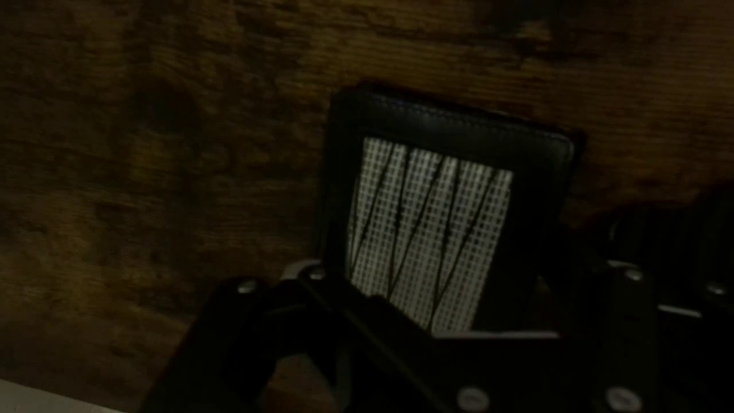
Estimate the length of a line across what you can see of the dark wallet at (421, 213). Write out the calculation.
Physical size ≈ 8.8 cm
Opposite edges: (321, 190), (543, 241)
Apparent size = sqrt((543 - 321)^2 + (241 - 190)^2) = 228 px
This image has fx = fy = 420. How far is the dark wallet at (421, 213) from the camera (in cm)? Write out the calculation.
Depth = focal length * physical size / apparent size = 420 * 8.8 / 228 = 16.2 cm
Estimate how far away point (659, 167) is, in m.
0.16
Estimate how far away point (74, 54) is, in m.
0.20
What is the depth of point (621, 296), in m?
0.10
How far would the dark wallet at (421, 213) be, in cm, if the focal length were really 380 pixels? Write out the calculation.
Depth = focal length * physical size / apparent size = 380 * 8.8 / 228 = 14.7 cm
